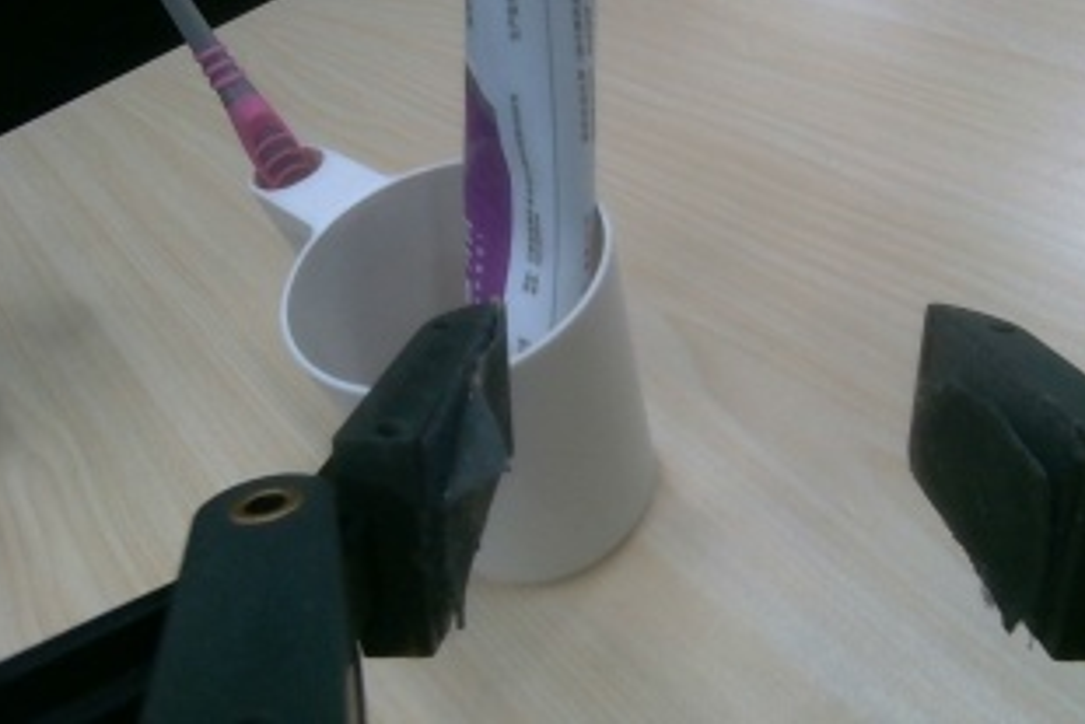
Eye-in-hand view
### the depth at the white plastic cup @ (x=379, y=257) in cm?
About 19.6 centimeters from the camera.

